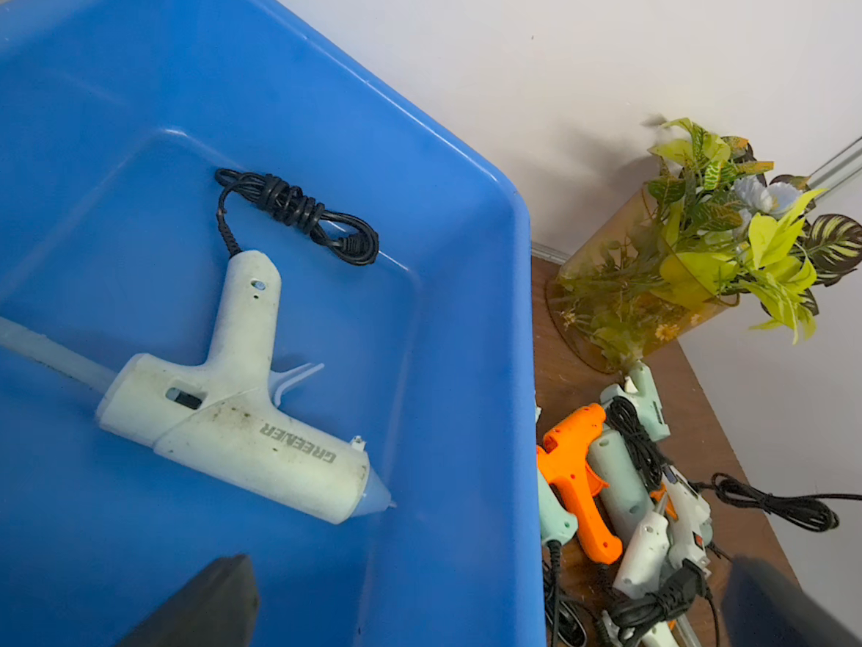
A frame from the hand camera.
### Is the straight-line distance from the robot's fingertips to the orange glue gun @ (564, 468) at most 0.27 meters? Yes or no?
No.

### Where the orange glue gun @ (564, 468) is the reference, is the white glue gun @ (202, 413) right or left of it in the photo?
Left.

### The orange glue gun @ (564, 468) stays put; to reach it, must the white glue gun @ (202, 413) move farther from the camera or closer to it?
Farther.

